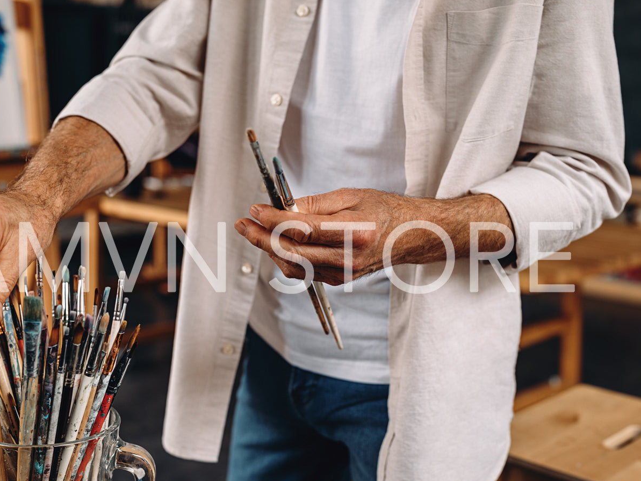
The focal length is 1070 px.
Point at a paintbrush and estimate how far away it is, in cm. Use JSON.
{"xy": [43, 438], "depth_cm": 81.8}
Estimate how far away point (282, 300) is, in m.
1.177
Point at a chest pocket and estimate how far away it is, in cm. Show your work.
Position in the image: (490, 68)
Opposite edges: (472, 140), (508, 5)
Size in the image = √((508 - 472)² + (140 - 5)²) = 140 px
Actual size ≈ 12.9 cm
Depth = focal length · actual size / size in the image = 1070 · 12.9 / 140 = 98.6 cm
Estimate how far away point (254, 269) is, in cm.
116.8
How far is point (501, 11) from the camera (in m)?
0.978
